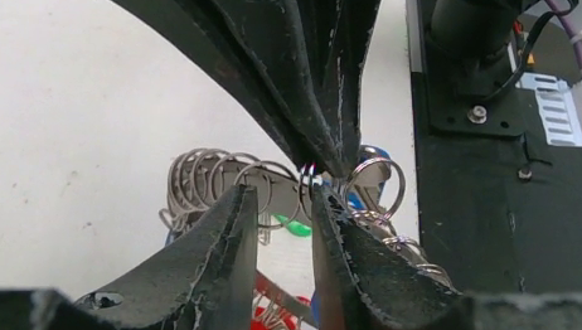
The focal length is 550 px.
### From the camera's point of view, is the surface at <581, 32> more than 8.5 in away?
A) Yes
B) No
A

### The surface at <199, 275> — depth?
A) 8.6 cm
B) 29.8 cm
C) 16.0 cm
A

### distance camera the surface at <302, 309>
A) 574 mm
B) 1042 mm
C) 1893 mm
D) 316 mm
D

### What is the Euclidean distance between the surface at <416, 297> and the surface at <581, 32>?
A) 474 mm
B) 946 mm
A

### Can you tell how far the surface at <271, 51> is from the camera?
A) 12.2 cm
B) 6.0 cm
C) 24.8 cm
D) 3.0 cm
A

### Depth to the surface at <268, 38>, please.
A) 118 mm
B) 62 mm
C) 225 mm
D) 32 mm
A

